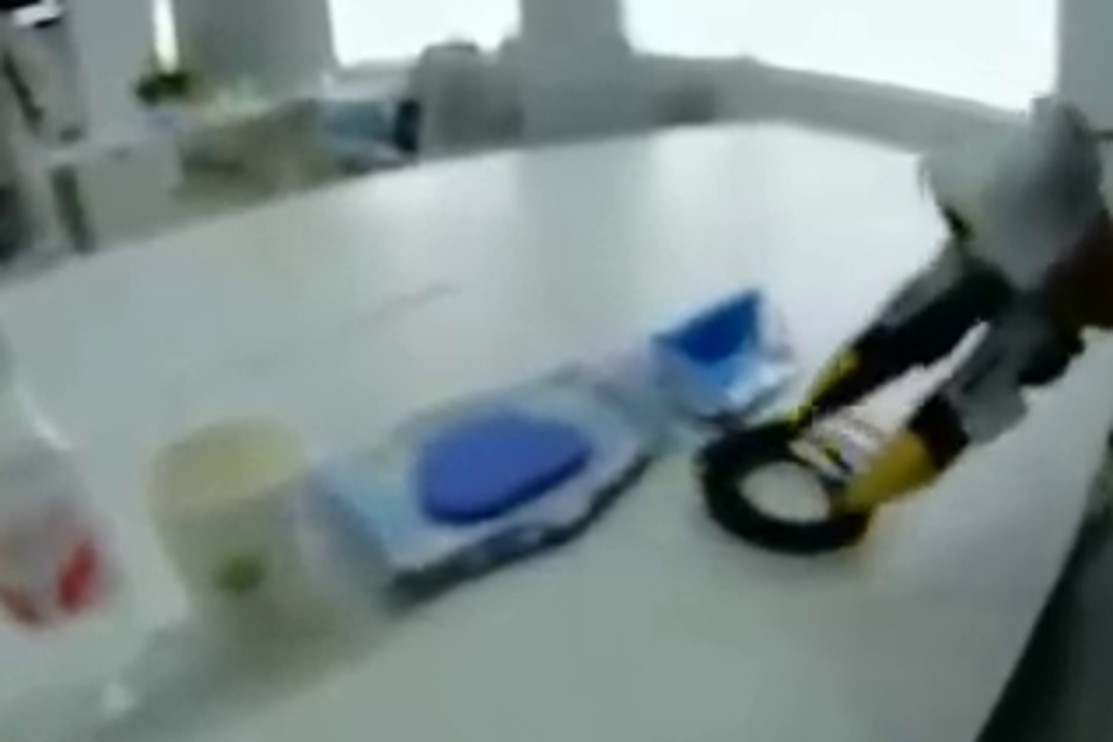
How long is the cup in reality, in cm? Around 9.2 centimetres, longest side.
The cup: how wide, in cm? Around 6.1 centimetres, I'd say.
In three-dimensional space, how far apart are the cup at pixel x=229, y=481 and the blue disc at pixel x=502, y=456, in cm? 17.0 centimetres
